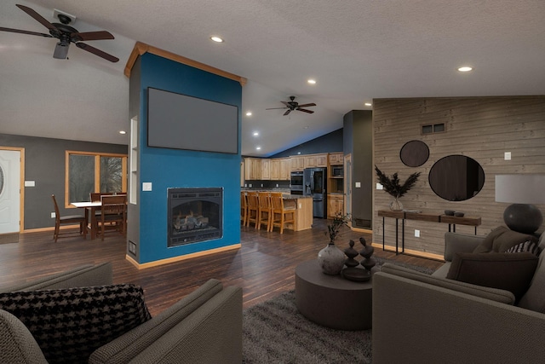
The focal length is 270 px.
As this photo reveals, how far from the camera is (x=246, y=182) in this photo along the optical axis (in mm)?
10695

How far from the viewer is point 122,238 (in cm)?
550

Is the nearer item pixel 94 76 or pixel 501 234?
pixel 501 234

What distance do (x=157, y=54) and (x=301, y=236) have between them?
4.21m

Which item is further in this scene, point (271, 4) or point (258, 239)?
point (258, 239)

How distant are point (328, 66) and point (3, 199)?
24.5ft

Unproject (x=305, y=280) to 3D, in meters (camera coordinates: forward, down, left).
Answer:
(2.27, 0.84, -0.28)

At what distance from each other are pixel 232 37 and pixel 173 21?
0.63 metres

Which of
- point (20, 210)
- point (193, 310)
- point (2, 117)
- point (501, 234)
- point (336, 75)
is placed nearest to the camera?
point (193, 310)

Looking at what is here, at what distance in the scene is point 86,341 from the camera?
864mm

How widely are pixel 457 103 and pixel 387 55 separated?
2.08 meters

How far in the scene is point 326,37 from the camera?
106 inches

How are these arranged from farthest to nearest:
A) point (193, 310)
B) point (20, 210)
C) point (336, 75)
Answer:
point (20, 210), point (336, 75), point (193, 310)

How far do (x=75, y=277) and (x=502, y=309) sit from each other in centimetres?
207

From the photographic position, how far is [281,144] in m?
9.62

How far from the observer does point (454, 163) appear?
13.9 feet

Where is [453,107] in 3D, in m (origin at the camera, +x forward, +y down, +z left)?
(4.22, -1.17, -2.85)

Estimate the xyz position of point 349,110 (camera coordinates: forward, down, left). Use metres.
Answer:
(6.65, -1.78, -1.91)

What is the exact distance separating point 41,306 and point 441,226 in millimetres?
4890

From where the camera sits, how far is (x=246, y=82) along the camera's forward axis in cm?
496

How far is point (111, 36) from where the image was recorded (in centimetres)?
290

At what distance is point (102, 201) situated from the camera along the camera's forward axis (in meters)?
5.20

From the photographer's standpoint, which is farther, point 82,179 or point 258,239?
point 82,179
